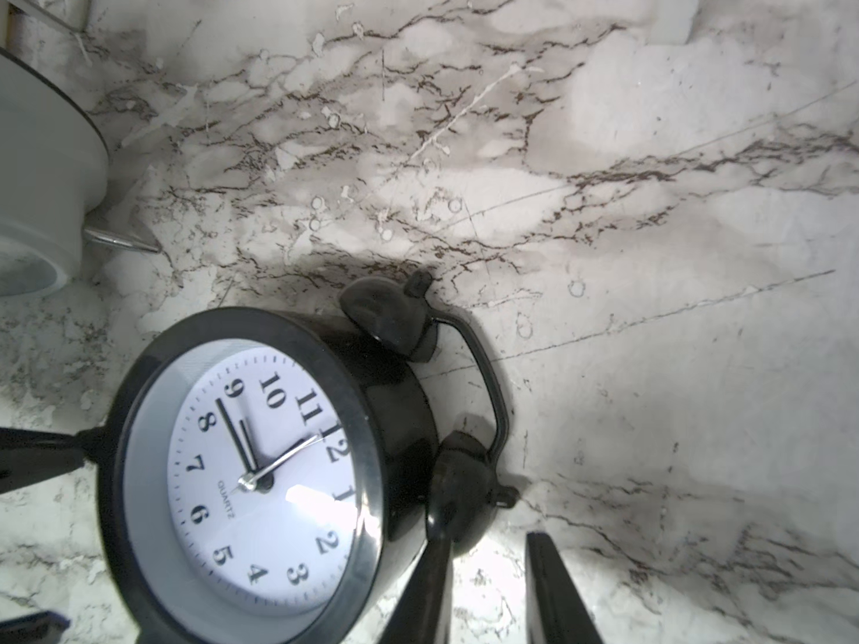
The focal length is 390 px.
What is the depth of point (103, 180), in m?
0.17
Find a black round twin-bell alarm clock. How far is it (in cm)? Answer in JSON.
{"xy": [271, 457], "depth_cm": 12.8}
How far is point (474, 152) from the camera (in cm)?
14.9
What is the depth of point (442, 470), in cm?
12.4
